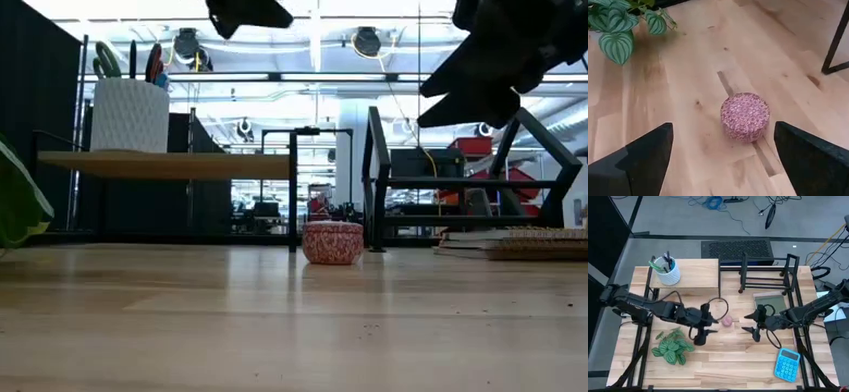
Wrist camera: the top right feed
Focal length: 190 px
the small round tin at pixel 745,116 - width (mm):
58
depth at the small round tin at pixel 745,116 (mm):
236
